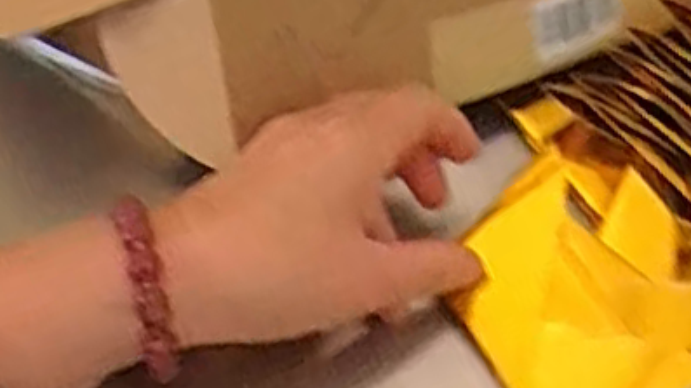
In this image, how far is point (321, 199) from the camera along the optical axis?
35.8 centimetres

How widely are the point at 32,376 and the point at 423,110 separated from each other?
0.546 ft

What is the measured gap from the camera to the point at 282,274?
0.354 meters

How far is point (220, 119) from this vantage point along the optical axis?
1.415ft

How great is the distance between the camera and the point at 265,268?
352 millimetres

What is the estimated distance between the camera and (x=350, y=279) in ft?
1.213

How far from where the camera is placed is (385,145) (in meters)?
0.378

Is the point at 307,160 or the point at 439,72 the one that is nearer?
the point at 307,160

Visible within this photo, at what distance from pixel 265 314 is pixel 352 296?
33 mm

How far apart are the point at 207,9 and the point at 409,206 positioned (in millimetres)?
121

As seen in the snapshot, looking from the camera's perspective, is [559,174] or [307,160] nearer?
[307,160]

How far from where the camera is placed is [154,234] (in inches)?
13.59

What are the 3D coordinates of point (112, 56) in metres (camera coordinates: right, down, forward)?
(-0.089, -0.053, 0.409)

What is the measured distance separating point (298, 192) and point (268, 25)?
8.6 centimetres

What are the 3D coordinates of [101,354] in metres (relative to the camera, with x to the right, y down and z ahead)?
(-0.077, 0.051, 0.342)

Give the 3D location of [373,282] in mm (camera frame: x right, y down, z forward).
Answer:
(10, 31, 375)

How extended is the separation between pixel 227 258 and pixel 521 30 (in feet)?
0.617

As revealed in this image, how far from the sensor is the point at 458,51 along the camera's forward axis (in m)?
0.453

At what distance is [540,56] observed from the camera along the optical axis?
47.5 cm

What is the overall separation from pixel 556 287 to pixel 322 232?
109 millimetres

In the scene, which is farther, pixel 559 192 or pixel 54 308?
pixel 559 192
